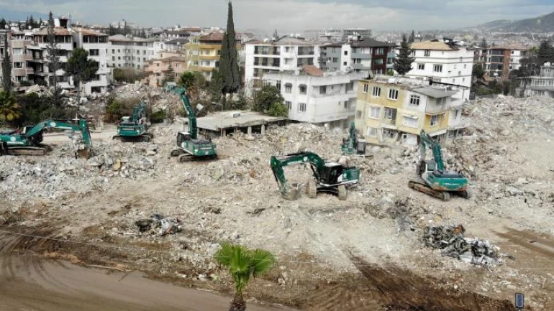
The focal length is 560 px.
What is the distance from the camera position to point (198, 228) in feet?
86.4

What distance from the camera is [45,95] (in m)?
57.3

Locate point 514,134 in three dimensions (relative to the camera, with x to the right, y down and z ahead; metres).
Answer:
(22.11, -1.92, 54.65)

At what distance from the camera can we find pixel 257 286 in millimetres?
21355

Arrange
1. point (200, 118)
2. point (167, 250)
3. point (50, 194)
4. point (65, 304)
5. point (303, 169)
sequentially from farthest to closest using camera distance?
point (200, 118)
point (303, 169)
point (50, 194)
point (167, 250)
point (65, 304)

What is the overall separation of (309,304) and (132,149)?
2139 centimetres

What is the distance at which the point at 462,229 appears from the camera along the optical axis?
27.4 meters

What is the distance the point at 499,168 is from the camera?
41.5m

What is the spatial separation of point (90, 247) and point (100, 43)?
169 ft

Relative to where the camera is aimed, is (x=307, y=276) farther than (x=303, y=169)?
No

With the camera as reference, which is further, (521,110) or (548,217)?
(521,110)

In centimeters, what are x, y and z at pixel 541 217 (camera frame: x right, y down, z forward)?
(1383, 331, 3058)

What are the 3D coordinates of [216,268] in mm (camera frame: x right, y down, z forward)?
(-2417, 4567, 22339)

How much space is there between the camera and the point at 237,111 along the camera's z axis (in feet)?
173

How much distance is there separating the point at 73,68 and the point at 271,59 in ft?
81.6

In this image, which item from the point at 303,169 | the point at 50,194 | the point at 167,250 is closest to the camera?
the point at 167,250

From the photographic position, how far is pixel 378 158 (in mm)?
39860

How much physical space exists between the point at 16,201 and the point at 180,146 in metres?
11.3

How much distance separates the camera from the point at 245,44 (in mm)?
79121

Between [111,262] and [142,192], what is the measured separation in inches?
356

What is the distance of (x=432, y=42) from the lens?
243 ft

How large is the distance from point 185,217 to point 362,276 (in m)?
9.56

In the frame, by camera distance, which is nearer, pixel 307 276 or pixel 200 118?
pixel 307 276
